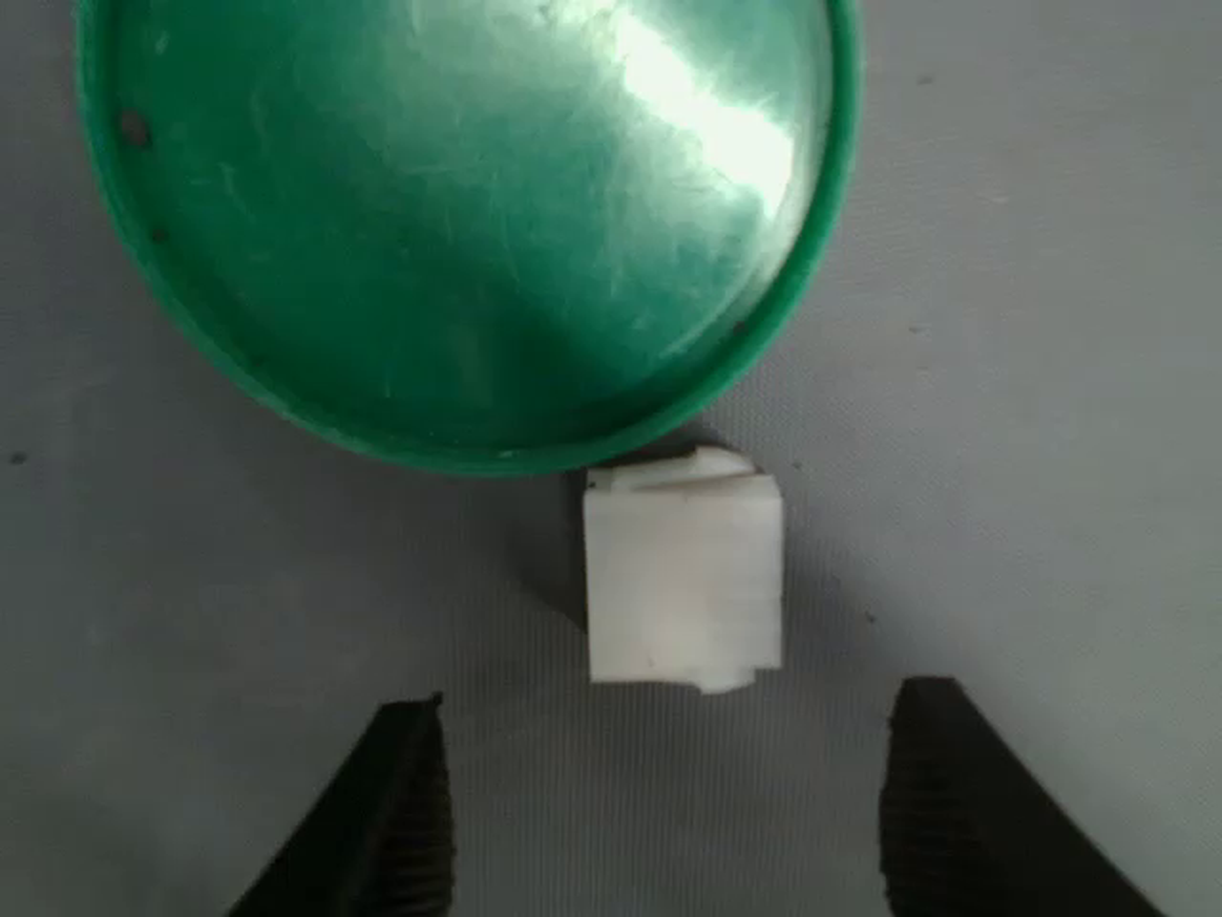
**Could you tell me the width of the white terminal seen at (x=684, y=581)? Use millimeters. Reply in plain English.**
The true width of the white terminal seen at (x=684, y=581) is 25 millimeters.

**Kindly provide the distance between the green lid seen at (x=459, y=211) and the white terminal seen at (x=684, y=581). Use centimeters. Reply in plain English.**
Measured point to point, the green lid seen at (x=459, y=211) and the white terminal seen at (x=684, y=581) are 5.3 centimeters apart.

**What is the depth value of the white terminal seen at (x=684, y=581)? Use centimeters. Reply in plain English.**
The camera sees the white terminal seen at (x=684, y=581) at a depth of 14.5 centimeters.

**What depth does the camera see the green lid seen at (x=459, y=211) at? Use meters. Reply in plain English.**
In this image, the depth of the green lid seen at (x=459, y=211) is roughly 0.141 meters.

